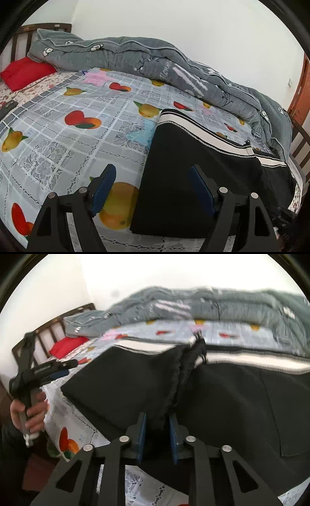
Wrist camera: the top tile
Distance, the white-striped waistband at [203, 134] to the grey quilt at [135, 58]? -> 0.446 meters
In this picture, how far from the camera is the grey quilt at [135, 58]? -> 0.460 meters
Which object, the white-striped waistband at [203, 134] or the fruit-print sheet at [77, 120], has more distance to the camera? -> The white-striped waistband
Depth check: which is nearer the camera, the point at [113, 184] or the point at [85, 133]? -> The point at [113, 184]
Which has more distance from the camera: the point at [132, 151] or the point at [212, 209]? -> The point at [132, 151]
